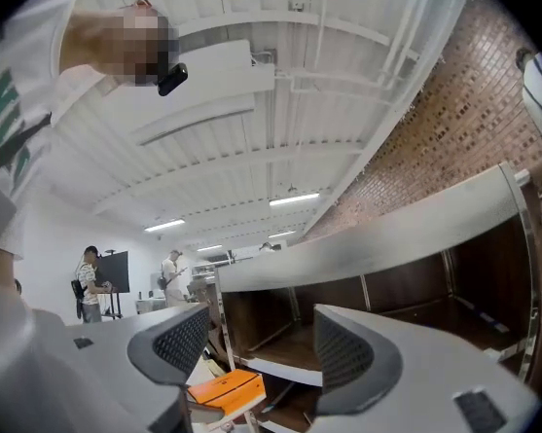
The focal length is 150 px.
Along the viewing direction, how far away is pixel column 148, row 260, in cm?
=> The distance between the lens and pixel column 148, row 260 is 345.8cm.
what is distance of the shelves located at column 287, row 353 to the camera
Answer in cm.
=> The range from the camera to the shelves located at column 287, row 353 is 34.3cm.
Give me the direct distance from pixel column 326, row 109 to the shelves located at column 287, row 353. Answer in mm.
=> The vector from pixel column 326, row 109 to the shelves located at column 287, row 353 has a length of 2584mm.
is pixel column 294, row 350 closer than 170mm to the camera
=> No.
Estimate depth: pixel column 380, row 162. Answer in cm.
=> Along the camera's viewing axis, pixel column 380, row 162 is 217.8cm out.
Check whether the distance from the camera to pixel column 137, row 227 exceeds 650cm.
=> No.
